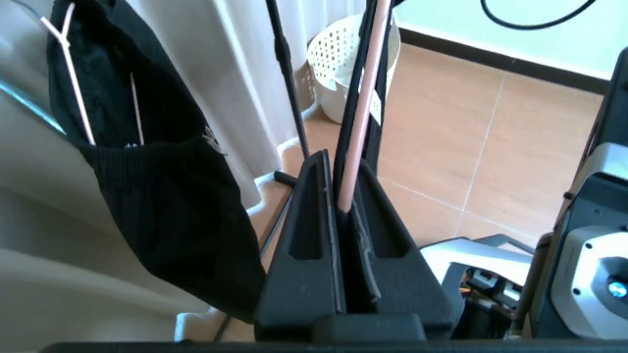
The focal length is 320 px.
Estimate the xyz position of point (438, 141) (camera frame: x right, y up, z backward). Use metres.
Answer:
(0.588, 0.162, -1.468)

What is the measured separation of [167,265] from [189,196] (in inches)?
3.39

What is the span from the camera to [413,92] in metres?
1.609

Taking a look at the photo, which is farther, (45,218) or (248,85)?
(248,85)

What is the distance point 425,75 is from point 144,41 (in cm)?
149.3

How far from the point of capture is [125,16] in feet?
1.363

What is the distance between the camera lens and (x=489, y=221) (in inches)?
50.58

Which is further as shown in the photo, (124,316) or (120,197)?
(124,316)

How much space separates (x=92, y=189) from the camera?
62.5 cm

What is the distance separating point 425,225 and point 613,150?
91.9cm

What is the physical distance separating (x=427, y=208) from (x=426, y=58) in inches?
33.88

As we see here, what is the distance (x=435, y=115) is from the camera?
1531mm

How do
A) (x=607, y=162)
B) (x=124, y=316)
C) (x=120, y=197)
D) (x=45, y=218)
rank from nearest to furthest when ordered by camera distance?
(x=120, y=197)
(x=607, y=162)
(x=45, y=218)
(x=124, y=316)

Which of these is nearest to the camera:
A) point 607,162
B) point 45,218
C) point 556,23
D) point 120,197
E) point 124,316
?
point 120,197

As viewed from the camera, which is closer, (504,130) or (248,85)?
(248,85)

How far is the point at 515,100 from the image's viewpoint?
4.937ft

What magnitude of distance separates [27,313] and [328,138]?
121.5 centimetres

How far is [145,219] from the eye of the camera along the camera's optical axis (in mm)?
295

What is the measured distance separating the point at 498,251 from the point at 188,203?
3.295ft

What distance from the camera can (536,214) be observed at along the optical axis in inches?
50.17

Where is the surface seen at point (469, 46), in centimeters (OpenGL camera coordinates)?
(79.8, 65.6, -158.7)

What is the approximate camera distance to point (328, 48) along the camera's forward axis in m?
1.449

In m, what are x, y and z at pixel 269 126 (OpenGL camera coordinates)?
(-0.168, 0.200, -1.283)
